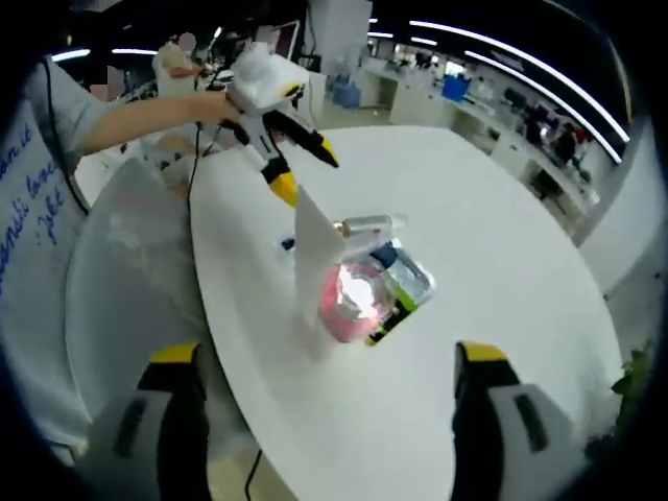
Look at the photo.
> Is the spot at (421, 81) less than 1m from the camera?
No
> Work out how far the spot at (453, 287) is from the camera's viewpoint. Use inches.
Looks like 12.5in.
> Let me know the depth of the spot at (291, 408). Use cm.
I'd estimate 19.8cm.
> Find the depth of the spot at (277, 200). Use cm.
Its depth is about 40.8cm.
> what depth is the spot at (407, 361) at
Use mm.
Looks like 242mm.
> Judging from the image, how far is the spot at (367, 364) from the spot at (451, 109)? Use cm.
Close to 283.8cm.
